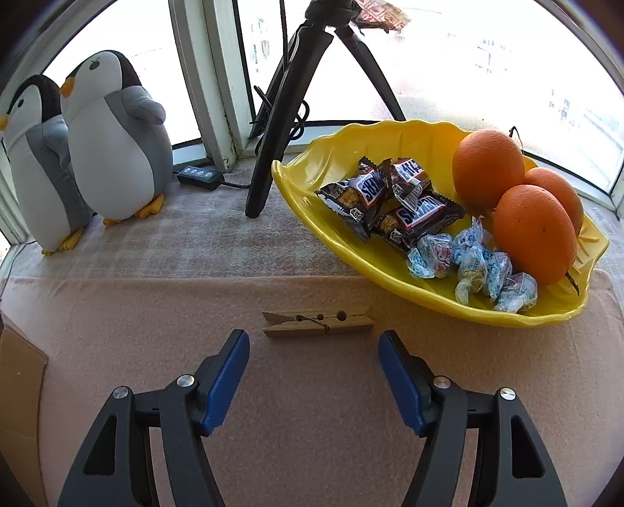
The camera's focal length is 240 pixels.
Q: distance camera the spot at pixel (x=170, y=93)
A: 20.4 cm
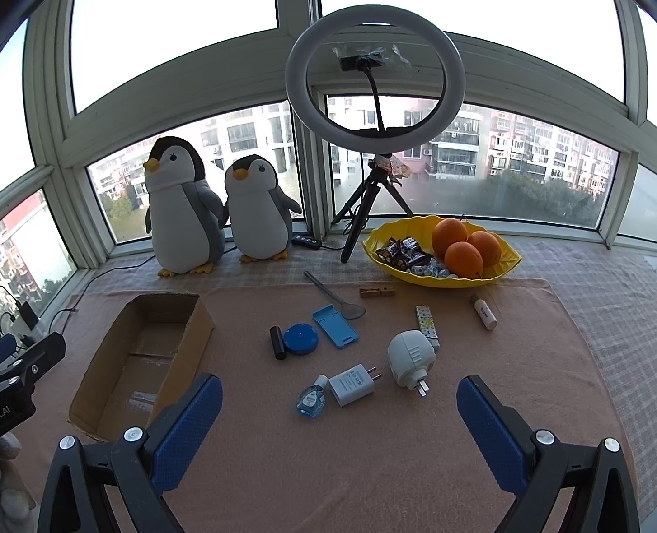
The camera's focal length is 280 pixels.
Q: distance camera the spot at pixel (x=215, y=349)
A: 39.6 cm
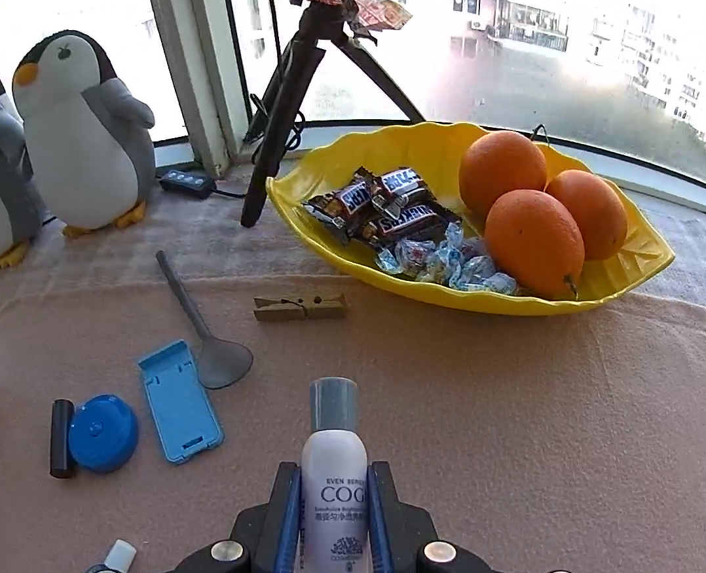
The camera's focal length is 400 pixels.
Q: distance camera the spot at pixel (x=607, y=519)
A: 16.8 cm
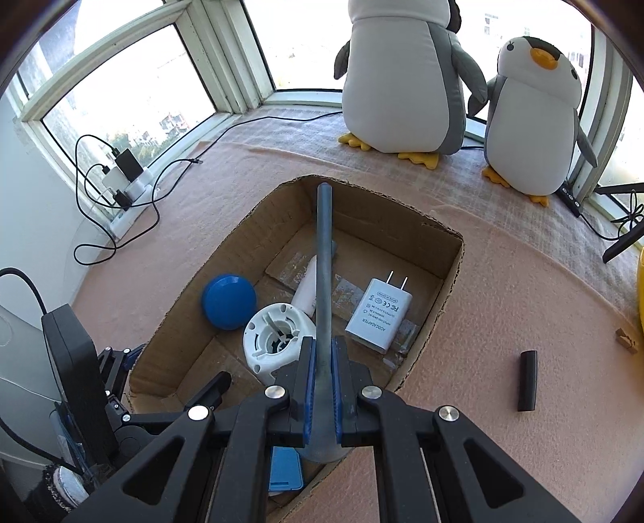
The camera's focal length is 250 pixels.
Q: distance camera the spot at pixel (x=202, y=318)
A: 20.9 cm
